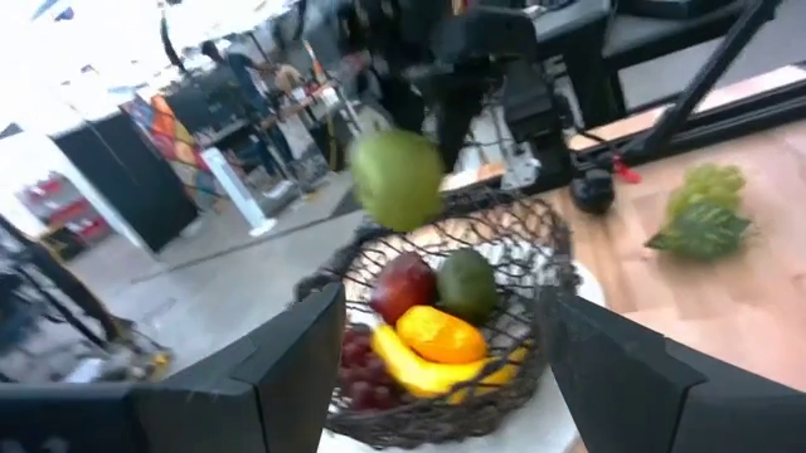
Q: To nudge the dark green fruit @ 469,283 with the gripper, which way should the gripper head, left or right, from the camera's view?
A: right
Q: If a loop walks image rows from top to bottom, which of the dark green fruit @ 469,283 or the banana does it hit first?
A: the dark green fruit
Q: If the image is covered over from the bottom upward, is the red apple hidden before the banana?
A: no
